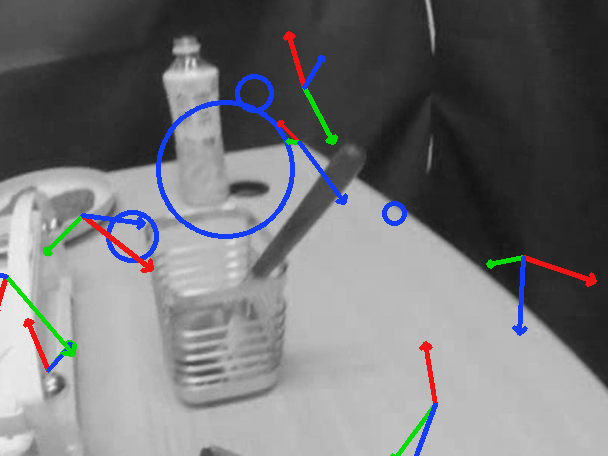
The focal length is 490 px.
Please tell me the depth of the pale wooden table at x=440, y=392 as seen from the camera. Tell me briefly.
Roughly 305 millimetres.
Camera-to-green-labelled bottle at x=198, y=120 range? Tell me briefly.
Close to 521 millimetres.
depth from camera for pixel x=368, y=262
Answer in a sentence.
That's 472 millimetres.
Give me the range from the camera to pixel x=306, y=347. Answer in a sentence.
I'd estimate 348 millimetres.
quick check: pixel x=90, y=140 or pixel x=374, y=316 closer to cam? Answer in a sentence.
Pixel x=374, y=316 sits closer.
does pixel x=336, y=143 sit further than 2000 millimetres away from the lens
No
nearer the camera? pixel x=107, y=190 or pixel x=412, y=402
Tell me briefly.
Pixel x=412, y=402, I think.
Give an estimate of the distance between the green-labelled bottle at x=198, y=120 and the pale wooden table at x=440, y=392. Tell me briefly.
Around 394 millimetres, point to point.
